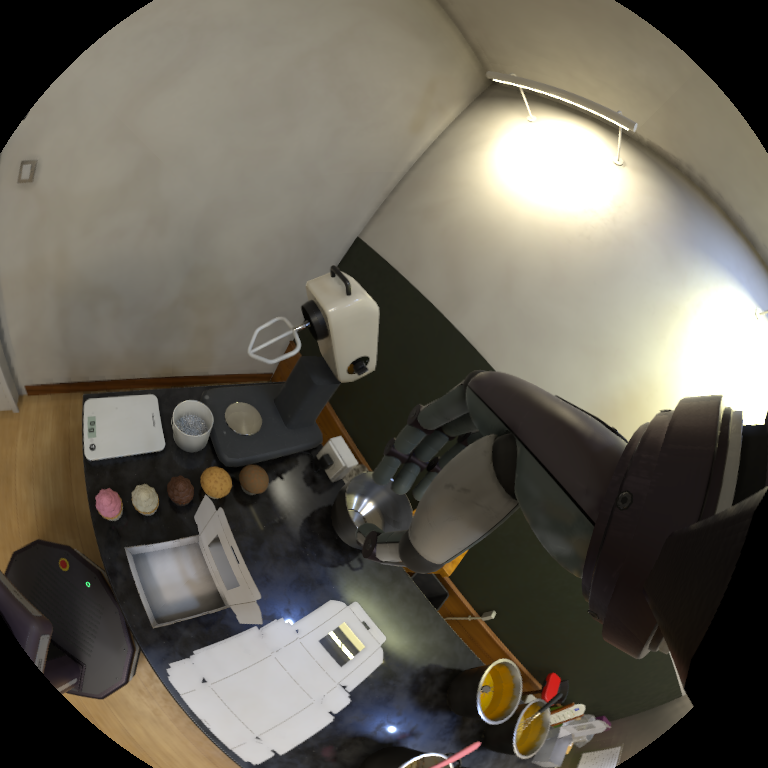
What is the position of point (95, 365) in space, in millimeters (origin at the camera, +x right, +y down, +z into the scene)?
(-1558, -100, 852)

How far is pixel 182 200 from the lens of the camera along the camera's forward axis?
68.6 centimetres

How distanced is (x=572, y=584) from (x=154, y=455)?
160.0cm

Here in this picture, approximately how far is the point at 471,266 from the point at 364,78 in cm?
101.7

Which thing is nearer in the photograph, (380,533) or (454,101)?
(380,533)

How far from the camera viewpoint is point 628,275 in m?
0.645

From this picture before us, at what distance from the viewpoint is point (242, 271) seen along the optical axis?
3.794 feet

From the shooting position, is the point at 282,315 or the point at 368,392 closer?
the point at 368,392

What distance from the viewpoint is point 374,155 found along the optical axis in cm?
100.5

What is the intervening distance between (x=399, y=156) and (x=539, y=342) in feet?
3.847

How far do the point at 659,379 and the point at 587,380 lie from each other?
307 millimetres

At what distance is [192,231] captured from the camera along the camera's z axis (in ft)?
2.700

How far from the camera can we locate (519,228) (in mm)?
887

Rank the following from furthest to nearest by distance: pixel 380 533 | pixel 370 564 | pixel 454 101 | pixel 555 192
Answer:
pixel 454 101 > pixel 555 192 > pixel 370 564 > pixel 380 533

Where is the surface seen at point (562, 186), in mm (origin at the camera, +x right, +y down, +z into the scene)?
(745, -824, 735)

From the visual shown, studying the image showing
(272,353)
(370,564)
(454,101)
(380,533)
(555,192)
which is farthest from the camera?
(272,353)

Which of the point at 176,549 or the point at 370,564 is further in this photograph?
the point at 370,564

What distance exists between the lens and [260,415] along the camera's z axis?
0.710 m

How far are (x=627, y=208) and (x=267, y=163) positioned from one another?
147.7cm

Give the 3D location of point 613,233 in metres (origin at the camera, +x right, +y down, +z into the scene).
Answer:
(0.879, -0.576, 0.650)

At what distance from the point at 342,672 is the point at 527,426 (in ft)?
2.276

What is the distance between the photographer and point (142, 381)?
1.160 metres

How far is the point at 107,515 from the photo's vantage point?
10.58 inches
